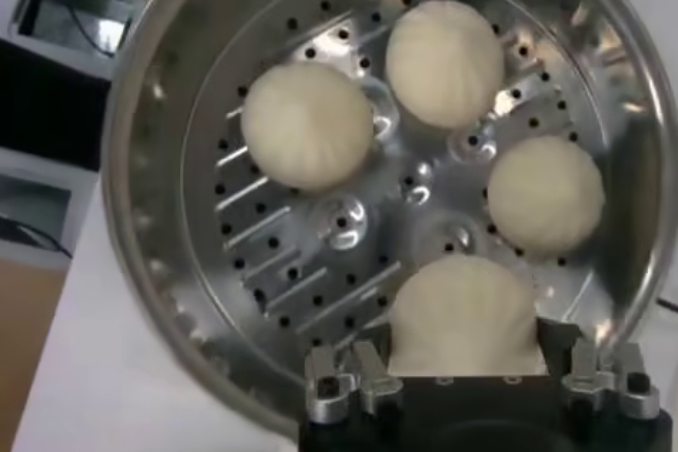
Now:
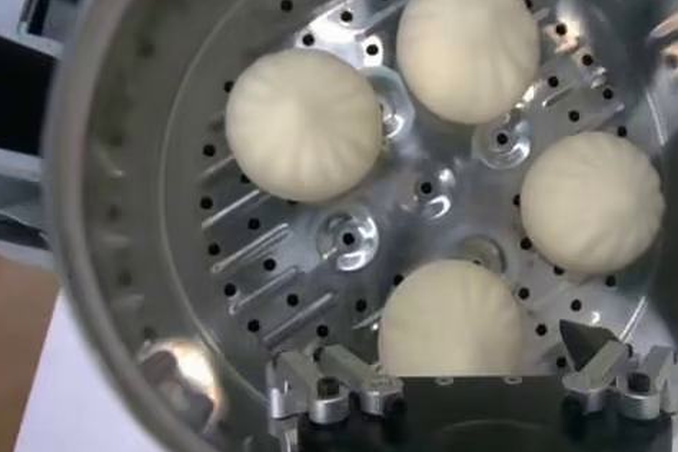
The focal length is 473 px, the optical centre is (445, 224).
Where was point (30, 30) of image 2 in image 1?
[21, 31]
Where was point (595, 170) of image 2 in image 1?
[547, 168]
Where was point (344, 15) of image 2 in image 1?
[341, 33]
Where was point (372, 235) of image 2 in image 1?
[362, 219]
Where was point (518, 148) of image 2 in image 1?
[486, 148]
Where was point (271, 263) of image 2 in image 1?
[274, 242]
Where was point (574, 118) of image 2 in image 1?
[533, 124]
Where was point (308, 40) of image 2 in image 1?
[310, 53]
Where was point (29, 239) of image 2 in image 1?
[12, 233]
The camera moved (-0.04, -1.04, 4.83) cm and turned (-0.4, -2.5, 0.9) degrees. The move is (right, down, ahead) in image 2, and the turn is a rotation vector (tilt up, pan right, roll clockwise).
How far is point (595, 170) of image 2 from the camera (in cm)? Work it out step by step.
In image 1: (547, 168)
Lens distortion: small
Corrected for the turn = (547, 168) rotated by (0.4, 2.5, -0.9) degrees = (568, 162)
Shift in x = 568 - 595 = -27 px
Pixels from centre = 568 - 445 = 123 px
Depth = (focal length * move right - pixels from centre * move ahead) / shift = (473 * (-0.04) - 123 * 4.83) / (-27) = (-18.92 - 594.09) / (-27) = -613.01 / (-27) = 22.7 cm
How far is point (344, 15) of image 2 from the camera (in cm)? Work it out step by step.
In image 1: (341, 33)
Lens distortion: small
Corrected for the turn = (341, 33) rotated by (0.4, 2.5, -0.9) degrees = (359, 32)
Shift in y = 32 - 15 = 17 px
Pixels from centre = 32 - 224 = -192 px
Depth = (focal length * move down - pixels from centre * move ahead) / shift = (473 * (-1.04) - (-192) * 4.83) / 17 = (-491.92 - (-927.36)) / 17 = 435.44 / 17 = 25.6 cm
